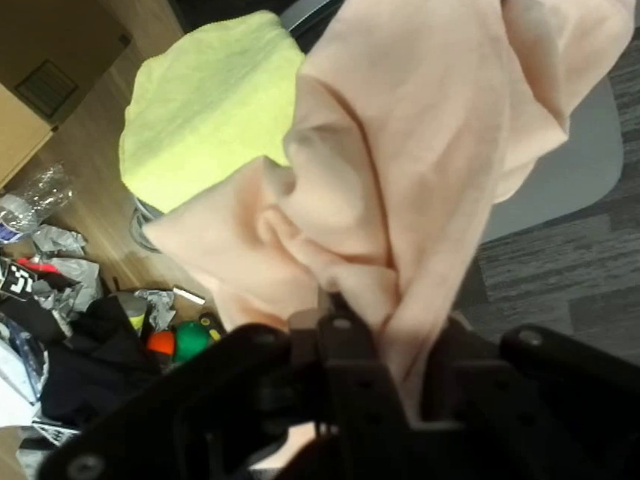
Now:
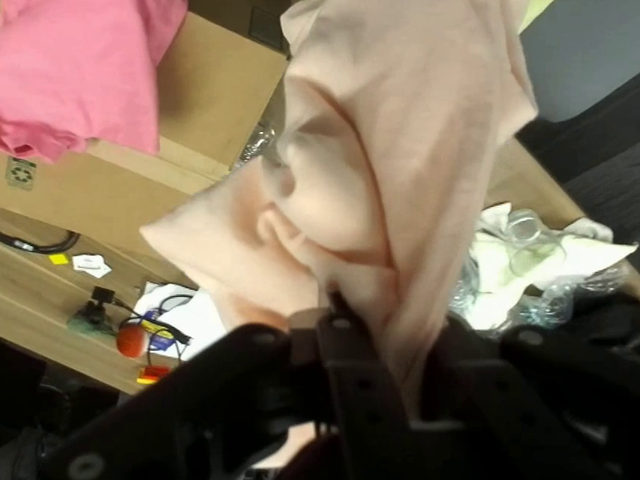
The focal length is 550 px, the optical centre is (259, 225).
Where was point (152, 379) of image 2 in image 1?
out of view
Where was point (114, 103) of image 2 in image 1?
out of view
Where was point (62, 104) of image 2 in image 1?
out of view
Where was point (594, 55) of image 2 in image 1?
hidden
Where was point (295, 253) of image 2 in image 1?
moved
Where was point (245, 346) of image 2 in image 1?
on the gripper
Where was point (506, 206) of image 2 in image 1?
hidden
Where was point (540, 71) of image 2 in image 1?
hidden
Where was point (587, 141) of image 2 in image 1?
hidden
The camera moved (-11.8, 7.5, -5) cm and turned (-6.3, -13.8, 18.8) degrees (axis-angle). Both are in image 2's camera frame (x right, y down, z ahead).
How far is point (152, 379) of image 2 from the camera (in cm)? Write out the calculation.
In image 1: out of view, so can't triangulate
Depth by eye ≈ 145.0 cm
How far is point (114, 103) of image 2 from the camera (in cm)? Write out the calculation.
In image 1: out of view, so can't triangulate
Depth by eye ≈ 54.4 cm
